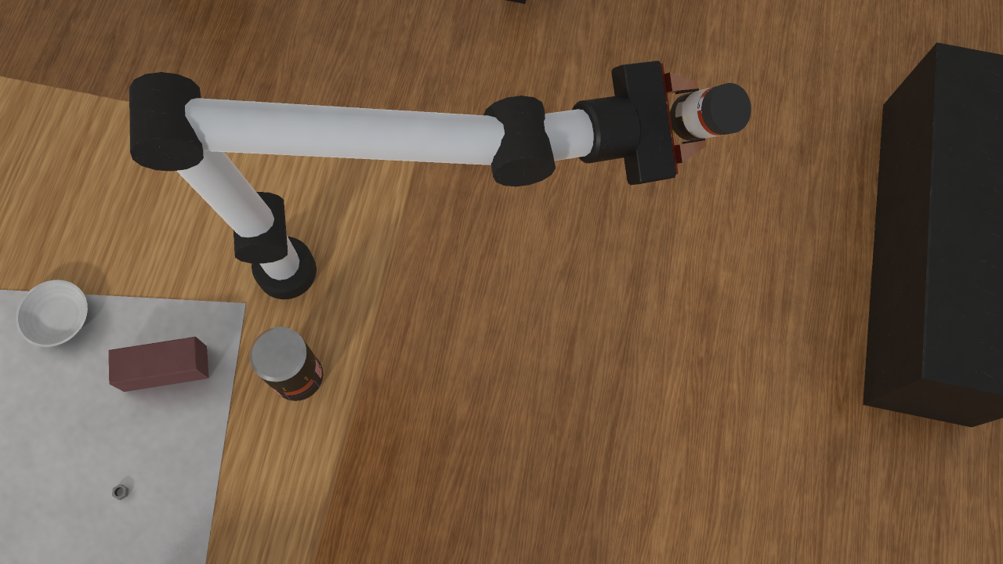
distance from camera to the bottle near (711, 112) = 0.854m.
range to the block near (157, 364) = 1.057m.
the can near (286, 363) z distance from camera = 0.990m.
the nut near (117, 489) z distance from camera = 1.050m.
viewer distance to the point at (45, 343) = 1.097m.
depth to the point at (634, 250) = 2.145m.
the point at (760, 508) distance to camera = 1.946m.
